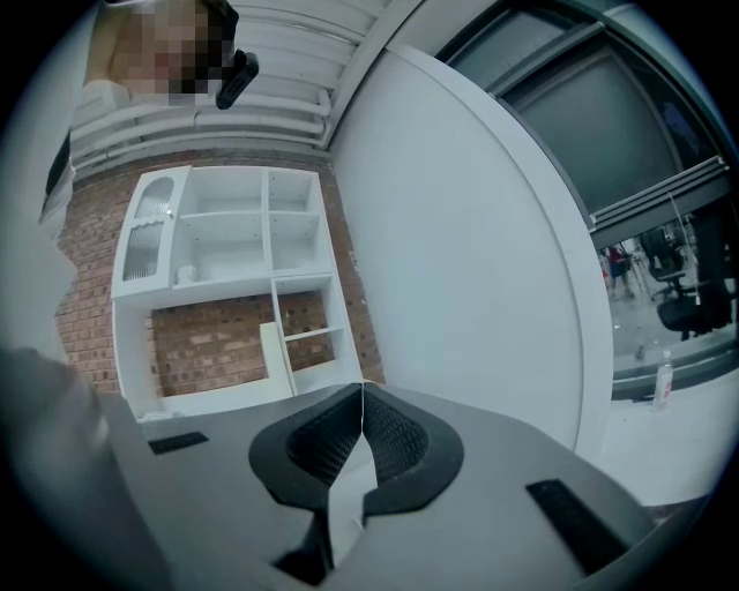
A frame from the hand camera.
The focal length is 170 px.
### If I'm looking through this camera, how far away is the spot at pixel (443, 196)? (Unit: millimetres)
~606 mm.

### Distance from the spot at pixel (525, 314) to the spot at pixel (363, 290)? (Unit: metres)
~0.900 m.

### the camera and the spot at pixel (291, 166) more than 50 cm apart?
Yes.

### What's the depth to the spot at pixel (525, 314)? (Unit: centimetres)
~43.2 cm.

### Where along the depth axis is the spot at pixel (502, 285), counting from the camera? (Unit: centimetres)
~48.6 cm.

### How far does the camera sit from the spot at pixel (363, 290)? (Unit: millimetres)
~1156 mm.

